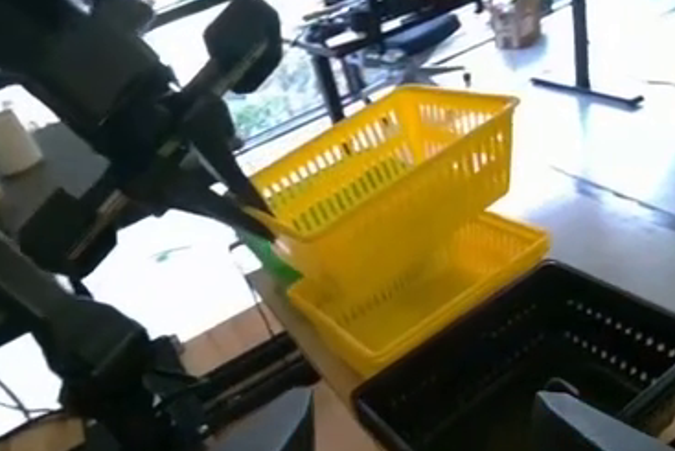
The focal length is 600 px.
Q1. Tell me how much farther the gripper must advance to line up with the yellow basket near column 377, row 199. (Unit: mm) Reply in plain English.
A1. Along the tool axis, the yellow basket near column 377, row 199 sits beyond the tool tip by 250 mm.

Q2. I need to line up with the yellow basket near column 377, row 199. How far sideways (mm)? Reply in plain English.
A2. The side-to-side move that centers the gripper on the yellow basket near column 377, row 199 is 7 mm to the left.

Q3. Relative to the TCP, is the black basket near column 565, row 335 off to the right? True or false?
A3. True.

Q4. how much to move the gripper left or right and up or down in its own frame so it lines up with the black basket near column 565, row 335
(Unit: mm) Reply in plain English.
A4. The in-plane displacement from the gripper axis to the black basket near column 565, row 335 amounts to 114 mm to the right and 96 mm down.

